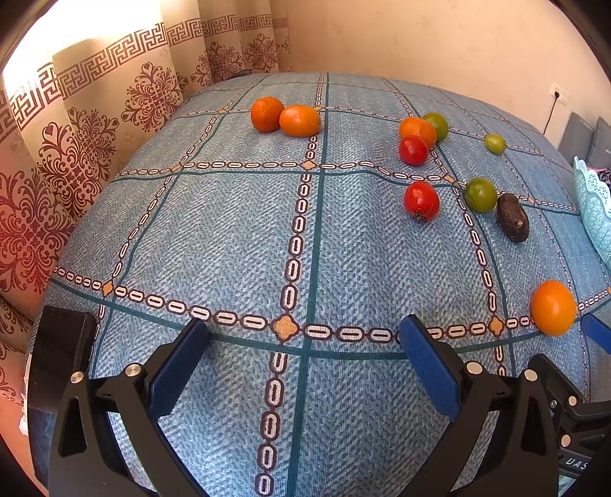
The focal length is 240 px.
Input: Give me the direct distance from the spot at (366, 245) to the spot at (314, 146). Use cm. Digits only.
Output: 11.7
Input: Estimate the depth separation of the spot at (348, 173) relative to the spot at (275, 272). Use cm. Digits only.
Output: 4.8
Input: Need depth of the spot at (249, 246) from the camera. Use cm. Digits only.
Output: 13.8
